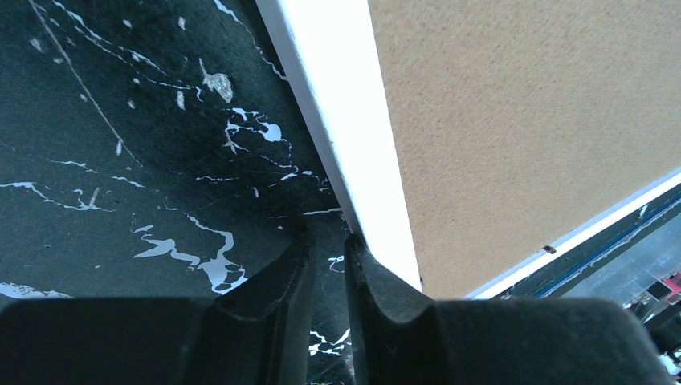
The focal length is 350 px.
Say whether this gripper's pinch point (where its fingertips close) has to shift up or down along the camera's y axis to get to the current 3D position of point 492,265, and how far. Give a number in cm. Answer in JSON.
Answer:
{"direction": "down", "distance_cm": 2.3}

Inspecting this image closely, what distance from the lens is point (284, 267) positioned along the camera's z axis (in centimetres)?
10.0

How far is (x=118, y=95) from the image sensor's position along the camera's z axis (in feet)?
0.28

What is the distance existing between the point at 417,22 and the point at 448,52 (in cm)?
1.5

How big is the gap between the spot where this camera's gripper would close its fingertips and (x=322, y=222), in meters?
0.007

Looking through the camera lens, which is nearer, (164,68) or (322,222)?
(164,68)

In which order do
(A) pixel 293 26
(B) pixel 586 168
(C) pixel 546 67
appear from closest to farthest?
(A) pixel 293 26
(C) pixel 546 67
(B) pixel 586 168

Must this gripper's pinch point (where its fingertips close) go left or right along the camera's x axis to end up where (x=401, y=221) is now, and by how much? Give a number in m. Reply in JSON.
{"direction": "right", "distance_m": 0.028}

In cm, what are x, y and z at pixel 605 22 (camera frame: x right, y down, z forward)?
(9.0, -5.8, 11.4)

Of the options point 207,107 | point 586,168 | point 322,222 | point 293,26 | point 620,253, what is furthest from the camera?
point 620,253

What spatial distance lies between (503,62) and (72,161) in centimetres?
12.8

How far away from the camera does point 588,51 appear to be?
12.0 cm

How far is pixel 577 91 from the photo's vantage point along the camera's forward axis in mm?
131

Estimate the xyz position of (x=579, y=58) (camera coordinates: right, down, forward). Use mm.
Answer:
(86, -48, 120)

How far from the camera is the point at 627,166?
0.19 m

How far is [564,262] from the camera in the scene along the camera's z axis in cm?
33.1

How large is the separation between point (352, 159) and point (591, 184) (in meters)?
0.16

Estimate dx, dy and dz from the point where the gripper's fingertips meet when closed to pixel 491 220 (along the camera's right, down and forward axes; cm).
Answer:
(7.9, -0.6, 1.8)

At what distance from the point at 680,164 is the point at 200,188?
11.33 inches

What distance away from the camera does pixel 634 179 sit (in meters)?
0.20

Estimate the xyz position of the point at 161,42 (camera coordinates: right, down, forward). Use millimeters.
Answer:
(-41, -37, 82)

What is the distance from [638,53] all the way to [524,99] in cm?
5.3

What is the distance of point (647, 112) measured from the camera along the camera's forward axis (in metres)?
0.16

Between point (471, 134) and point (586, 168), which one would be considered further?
point (586, 168)

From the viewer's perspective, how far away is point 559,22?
4.19 inches
